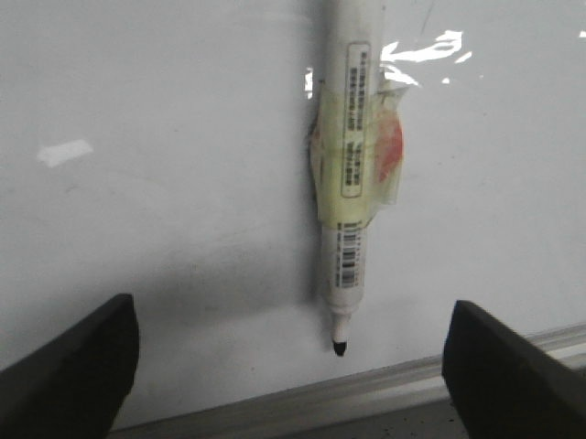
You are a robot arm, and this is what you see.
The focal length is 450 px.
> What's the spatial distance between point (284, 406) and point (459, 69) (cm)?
14.6
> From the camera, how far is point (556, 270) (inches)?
6.9
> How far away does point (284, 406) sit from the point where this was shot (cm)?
18.8
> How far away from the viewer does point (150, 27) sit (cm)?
13.7
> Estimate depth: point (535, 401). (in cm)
7.8
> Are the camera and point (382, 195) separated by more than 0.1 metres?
yes
